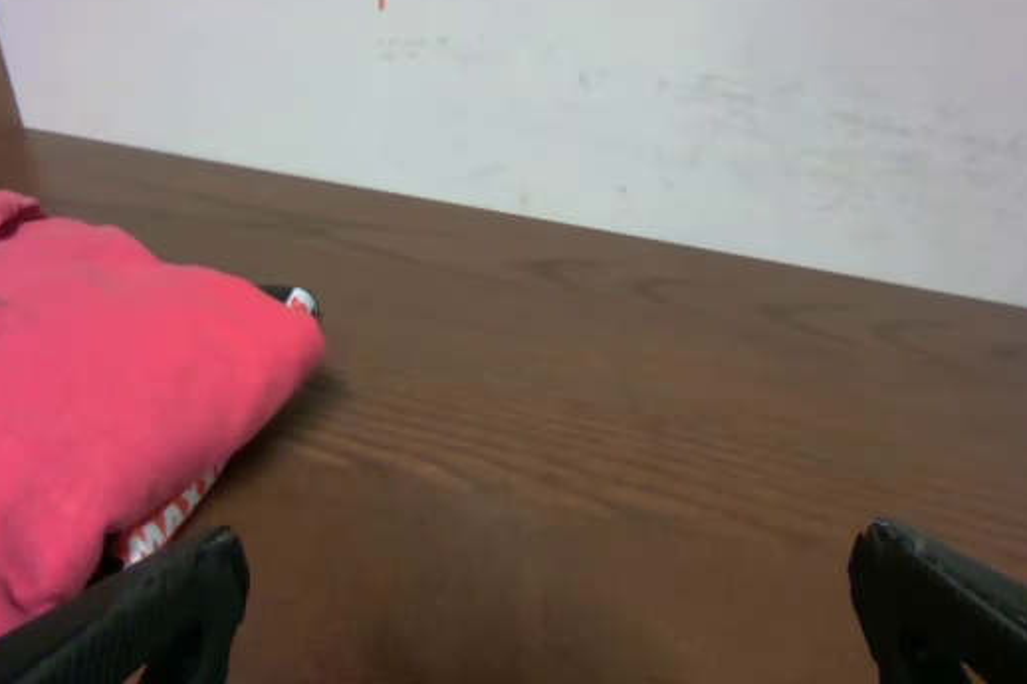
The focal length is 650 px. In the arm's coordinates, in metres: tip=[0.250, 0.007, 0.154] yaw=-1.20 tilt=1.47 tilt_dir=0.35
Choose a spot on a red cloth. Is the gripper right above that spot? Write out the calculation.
Red cloth: pixel (108, 363)
Going straight down, the gripper lands: below the picture
Error right in the picture ~ -0.160 m
Error up in the picture ~ 0.141 m
Picture right, in the arm's axes = (cos(yaw), sin(yaw)) = (cos(-1.20), sin(-1.20)) = (0.362, -0.932)
Picture up, in the arm's axes = (-sin(yaw), cos(yaw)) = (0.932, 0.362)
Move = error right * picture right + error up * picture up = -0.160 * (0.362, -0.932) + 0.141 * (0.932, 0.362) = (0.073, 0.200) m
Target = tip + move = (0.250, 0.007) + (0.073, 0.200) = (0.323, 0.207) m
Distance to move = sqrt(0.073**2 + 0.200**2) = 0.213 m
Lined up (within 0.02 m)? 0.213 >= 0.02, so no
